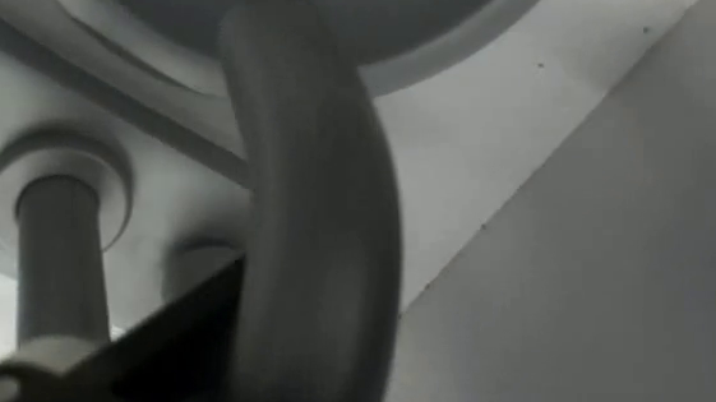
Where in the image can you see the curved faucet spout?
(323, 208)

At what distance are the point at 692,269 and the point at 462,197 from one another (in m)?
0.09

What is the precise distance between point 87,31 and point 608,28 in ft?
0.50

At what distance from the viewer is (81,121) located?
0.24 meters

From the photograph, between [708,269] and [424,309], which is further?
[424,309]

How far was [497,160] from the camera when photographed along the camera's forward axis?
0.30 m

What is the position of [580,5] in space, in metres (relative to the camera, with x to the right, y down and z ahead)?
(0.065, -0.058, 0.274)

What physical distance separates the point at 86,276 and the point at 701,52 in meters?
0.18

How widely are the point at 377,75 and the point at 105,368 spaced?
161mm

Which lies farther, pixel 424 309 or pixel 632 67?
pixel 424 309

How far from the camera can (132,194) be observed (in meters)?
0.26

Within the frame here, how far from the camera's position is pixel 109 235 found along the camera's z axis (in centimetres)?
25.3

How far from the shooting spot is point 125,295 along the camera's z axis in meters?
0.28

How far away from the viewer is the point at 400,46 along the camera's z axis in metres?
0.26

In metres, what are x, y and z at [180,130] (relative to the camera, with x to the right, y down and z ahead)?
(-0.051, -0.020, 0.264)

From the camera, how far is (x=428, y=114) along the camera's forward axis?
0.931ft

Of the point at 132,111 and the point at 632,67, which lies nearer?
the point at 132,111

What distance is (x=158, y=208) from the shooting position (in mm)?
261
